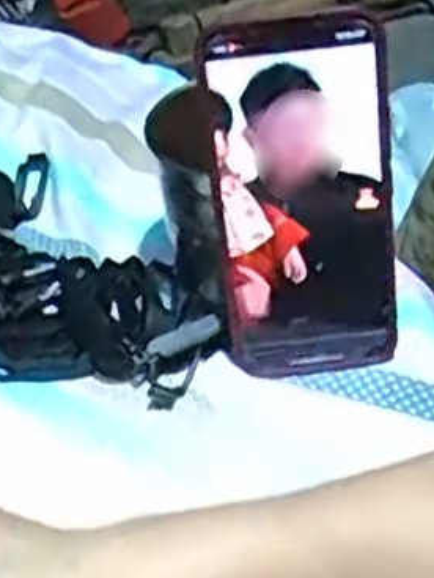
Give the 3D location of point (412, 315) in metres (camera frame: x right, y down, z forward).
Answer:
(0.095, 0.013, 0.472)

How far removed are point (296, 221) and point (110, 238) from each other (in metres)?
0.146

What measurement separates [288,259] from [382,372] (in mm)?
70

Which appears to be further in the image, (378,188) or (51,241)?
(51,241)

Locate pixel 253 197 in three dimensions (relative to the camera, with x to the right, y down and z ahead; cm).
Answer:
(1.6, -3.9, 41.9)

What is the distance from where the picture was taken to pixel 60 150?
60.0cm

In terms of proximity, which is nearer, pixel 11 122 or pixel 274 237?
pixel 274 237

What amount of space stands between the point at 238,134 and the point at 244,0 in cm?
234.1

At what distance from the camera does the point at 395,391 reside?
437 millimetres

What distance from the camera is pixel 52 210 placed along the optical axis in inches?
22.21

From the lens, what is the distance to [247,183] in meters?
0.416

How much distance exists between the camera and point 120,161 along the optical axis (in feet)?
1.943

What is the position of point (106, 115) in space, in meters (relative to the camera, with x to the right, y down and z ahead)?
(-0.071, -0.111, 0.640)

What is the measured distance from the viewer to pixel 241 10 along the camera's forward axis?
104.08 inches

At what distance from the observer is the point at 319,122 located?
0.401 m

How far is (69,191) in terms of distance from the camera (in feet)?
1.875

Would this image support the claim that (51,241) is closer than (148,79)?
Yes

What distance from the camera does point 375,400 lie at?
0.436 meters

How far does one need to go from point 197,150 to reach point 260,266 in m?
0.057

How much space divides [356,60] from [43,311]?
0.645 ft

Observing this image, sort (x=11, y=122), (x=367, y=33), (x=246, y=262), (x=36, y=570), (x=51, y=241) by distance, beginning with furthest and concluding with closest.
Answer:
(x=11, y=122) → (x=51, y=241) → (x=246, y=262) → (x=367, y=33) → (x=36, y=570)

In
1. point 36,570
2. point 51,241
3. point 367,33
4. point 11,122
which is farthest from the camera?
point 11,122

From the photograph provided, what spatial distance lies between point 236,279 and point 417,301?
0.101m
